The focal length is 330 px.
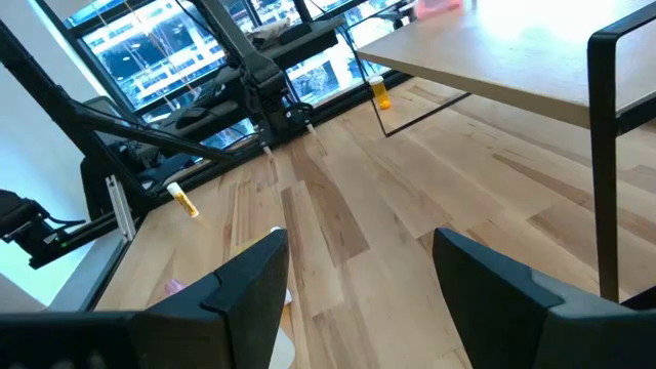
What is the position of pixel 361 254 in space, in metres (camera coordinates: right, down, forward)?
(0.029, 0.073, 0.345)

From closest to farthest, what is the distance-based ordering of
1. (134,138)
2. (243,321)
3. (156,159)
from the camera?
(243,321), (134,138), (156,159)

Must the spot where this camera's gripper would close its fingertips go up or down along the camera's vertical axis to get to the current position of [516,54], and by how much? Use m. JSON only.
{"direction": "up", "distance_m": 0.107}

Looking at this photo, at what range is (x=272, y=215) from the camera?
47.9cm

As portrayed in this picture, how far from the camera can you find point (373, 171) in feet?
1.517

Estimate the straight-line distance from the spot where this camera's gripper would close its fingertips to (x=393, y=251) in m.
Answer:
0.233

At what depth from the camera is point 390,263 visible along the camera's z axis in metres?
0.320

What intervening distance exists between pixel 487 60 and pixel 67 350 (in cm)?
26.8

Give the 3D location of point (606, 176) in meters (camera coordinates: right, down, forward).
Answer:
(0.123, -0.004, 0.149)

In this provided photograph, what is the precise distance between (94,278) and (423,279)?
1.887 ft

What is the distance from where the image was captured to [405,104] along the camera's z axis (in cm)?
60.6

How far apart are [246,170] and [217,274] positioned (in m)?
0.603

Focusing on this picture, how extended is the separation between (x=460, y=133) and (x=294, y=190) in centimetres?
25.4

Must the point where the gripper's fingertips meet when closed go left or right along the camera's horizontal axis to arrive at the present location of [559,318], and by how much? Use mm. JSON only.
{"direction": "right", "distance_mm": 27}

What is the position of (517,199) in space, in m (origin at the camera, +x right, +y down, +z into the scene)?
(0.179, 0.014, 0.322)

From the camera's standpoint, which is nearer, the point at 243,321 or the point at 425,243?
the point at 243,321

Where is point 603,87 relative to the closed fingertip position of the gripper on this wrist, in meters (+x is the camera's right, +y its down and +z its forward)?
(0.097, -0.057, 0.022)

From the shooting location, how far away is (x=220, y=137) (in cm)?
80.6

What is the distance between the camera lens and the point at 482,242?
0.298 metres

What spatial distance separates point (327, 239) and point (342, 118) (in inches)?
13.86

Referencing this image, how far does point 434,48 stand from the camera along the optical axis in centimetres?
30.9

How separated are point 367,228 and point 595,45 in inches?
10.84

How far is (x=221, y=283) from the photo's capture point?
0.069 metres

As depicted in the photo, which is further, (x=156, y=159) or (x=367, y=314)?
(x=156, y=159)

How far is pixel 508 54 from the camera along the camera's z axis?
0.230m

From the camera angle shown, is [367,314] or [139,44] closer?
[367,314]

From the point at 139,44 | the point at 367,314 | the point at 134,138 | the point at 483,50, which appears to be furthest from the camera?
the point at 139,44
